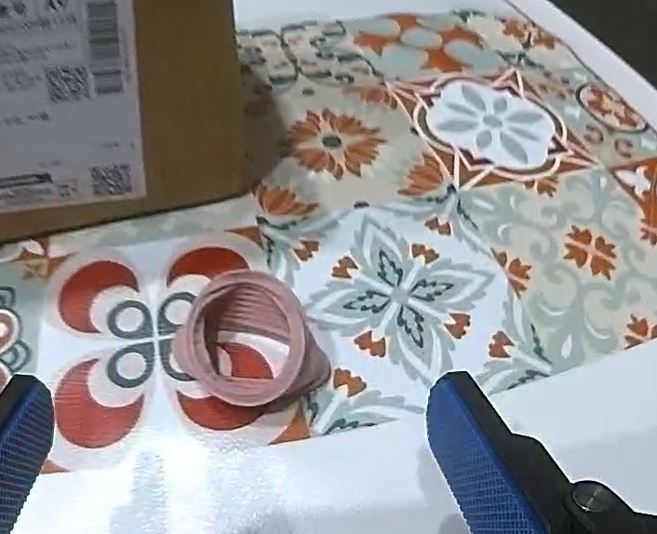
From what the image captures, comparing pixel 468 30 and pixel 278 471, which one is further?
pixel 468 30

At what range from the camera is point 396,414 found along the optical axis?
0.603ft

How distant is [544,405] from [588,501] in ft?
0.373

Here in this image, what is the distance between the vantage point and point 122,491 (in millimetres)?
160

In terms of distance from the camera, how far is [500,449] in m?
0.094

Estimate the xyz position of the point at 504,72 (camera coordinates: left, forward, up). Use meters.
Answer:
(-0.113, 0.333, 0.118)

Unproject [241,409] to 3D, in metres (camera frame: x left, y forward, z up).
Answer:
(0.027, 0.182, -0.047)

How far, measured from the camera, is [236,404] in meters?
0.171

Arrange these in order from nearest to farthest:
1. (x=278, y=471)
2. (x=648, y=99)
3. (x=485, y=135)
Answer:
(x=278, y=471) < (x=485, y=135) < (x=648, y=99)

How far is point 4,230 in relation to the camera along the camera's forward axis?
21.8cm

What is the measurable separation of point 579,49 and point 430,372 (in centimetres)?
28.7

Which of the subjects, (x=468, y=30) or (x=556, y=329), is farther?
(x=468, y=30)

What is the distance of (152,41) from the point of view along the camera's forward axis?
7.03 inches

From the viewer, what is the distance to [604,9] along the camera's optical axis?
426mm

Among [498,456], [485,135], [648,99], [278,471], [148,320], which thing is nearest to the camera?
[498,456]

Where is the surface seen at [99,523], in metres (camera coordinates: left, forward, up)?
(0.066, 0.152, -0.080)

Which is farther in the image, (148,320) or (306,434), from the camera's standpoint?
(148,320)

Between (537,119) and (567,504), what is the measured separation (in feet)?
0.861

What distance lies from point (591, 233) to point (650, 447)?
10.2 centimetres

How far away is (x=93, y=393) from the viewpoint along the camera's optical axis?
0.182 meters

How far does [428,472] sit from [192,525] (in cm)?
7.3

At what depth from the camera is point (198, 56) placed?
189 millimetres

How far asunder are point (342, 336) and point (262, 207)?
7.4 centimetres
